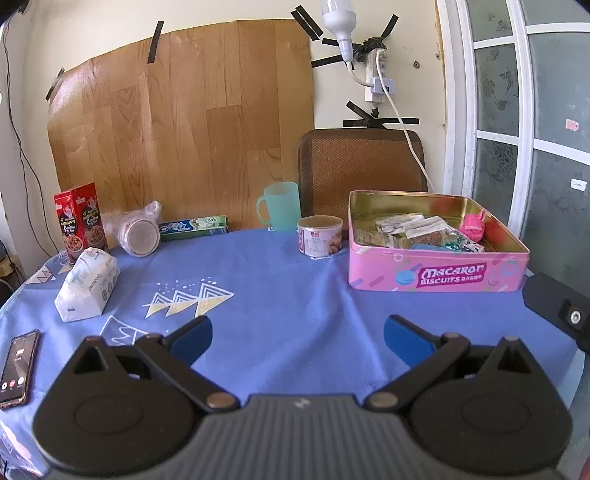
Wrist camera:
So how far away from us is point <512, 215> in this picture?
Roughly 49.3 centimeters.
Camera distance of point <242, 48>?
Maybe 50.9 centimeters.
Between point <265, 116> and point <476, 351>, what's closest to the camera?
The nearer one is point <476, 351>.
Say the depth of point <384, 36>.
Approximately 53.6 centimeters.
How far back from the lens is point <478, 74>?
Close to 51.8 centimeters.
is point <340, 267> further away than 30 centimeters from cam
yes
